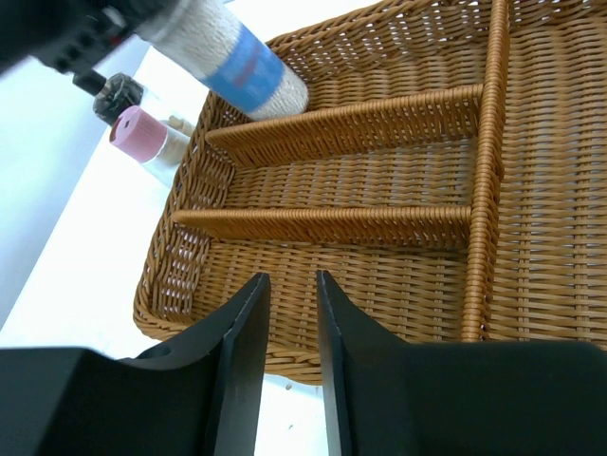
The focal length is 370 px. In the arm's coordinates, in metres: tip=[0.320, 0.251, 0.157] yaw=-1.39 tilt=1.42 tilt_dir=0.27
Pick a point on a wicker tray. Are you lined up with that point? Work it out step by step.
Wicker tray: at (391, 51)
Where the gripper would land if it went straight down: (400, 344)
Gap right in the picture: about 0.037 m (as if seen from straight overhead; perspective puts the point's pixel left of the landing spot)
Gap up in the picture: about 0.246 m
Picture right, in the arm's axes = (cos(yaw), sin(yaw)) = (cos(-1.39), sin(-1.39)) = (0.180, -0.984)
Picture up, in the arm's axes = (-sin(yaw), cos(yaw)) = (0.984, 0.180)
Move = gap right * picture right + gap up * picture up = 0.037 * (0.180, -0.984) + 0.246 * (0.984, 0.180) = (0.249, 0.008) m
Target = tip + move = (0.320, 0.251) + (0.249, 0.008) = (0.569, 0.259) m
Length of the move = sqrt(0.249^2 + 0.008^2) = 0.249 m
Lined up (within 0.02 m)? 0.249 >= 0.02, so no
